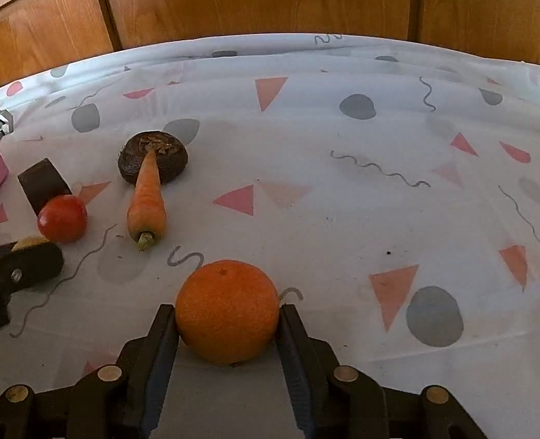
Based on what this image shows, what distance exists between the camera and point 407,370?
0.359 ft

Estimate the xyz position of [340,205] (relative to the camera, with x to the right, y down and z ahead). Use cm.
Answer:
(3.9, -0.8, 17.4)

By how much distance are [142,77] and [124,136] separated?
0.383ft

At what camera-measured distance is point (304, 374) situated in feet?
0.261

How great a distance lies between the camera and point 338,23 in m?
0.331

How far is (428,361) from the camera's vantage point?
0.364ft

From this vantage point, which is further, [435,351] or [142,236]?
[142,236]

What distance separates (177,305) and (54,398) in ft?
0.180

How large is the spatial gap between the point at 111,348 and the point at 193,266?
2.19 inches

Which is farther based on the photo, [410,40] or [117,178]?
[410,40]

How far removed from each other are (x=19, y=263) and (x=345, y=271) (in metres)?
0.150

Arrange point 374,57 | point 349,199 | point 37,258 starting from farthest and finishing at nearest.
point 374,57 > point 349,199 > point 37,258

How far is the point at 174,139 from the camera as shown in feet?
0.644

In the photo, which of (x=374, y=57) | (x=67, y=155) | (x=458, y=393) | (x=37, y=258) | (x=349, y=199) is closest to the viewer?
(x=458, y=393)

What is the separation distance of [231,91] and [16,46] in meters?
0.384

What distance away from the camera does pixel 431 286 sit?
0.445ft

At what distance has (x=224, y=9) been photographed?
1.048 feet

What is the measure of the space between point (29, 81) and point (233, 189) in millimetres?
380

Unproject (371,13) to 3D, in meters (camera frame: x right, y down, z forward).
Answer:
(0.134, -0.252, 0.318)

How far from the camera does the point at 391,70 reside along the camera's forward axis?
287mm

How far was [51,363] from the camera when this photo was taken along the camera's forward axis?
4.21 inches

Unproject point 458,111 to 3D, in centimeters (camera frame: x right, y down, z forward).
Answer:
(16.7, -9.3, 23.1)
